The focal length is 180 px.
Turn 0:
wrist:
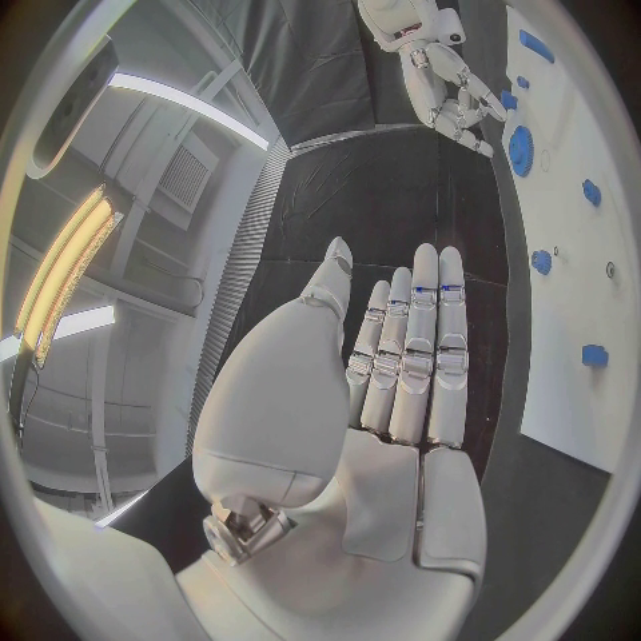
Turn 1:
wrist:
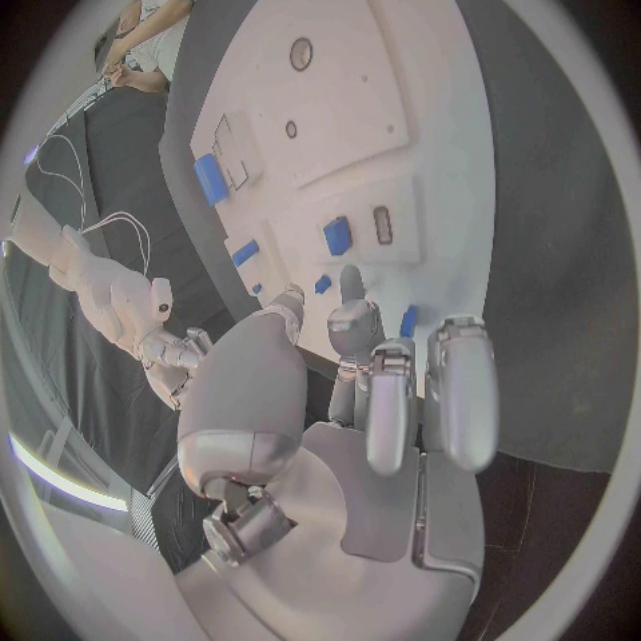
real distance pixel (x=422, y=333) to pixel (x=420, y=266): 6 centimeters
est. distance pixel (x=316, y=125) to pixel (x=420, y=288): 13 centimeters
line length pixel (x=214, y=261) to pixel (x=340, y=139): 50 centimeters
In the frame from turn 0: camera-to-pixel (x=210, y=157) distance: 160 centimeters
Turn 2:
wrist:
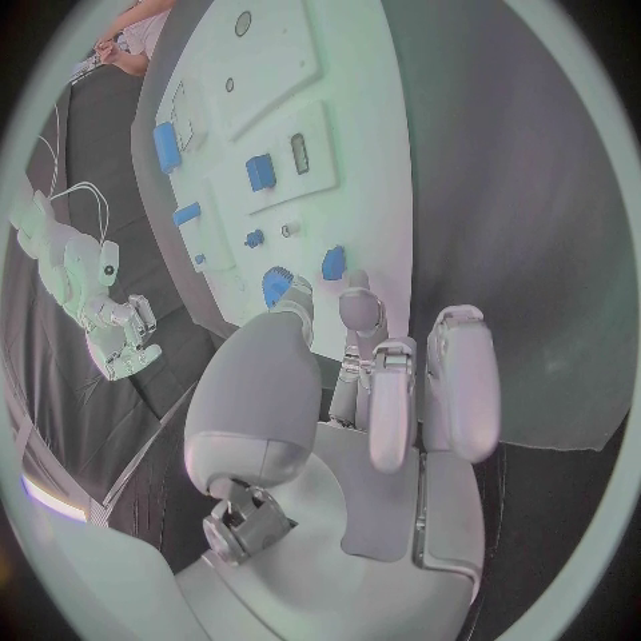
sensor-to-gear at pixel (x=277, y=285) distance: 20 centimeters
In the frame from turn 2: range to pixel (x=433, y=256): 12 centimeters
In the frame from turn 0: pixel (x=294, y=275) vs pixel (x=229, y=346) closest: Pixel (x=294, y=275)
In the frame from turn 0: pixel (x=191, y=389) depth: 131 centimeters
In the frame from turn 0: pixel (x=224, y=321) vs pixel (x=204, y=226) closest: Pixel (x=224, y=321)
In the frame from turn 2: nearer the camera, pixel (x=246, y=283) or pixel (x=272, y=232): Pixel (x=272, y=232)
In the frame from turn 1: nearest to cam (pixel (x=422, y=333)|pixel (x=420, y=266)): Pixel (x=420, y=266)
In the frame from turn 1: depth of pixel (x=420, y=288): 14 centimeters
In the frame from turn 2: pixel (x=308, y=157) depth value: 11 centimeters
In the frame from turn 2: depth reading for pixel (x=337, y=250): 14 centimeters
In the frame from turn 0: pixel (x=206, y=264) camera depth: 155 centimeters
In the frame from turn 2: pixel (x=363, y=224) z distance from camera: 13 centimeters
